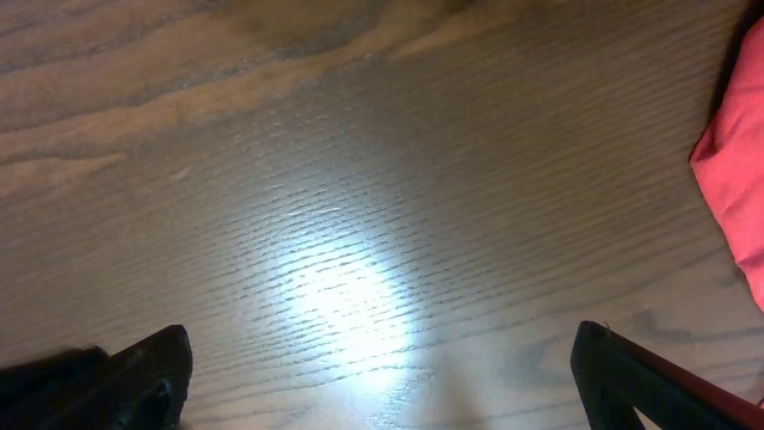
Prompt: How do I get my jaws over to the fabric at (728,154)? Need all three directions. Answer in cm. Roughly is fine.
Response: right: 18, then up: 2, then forward: 12

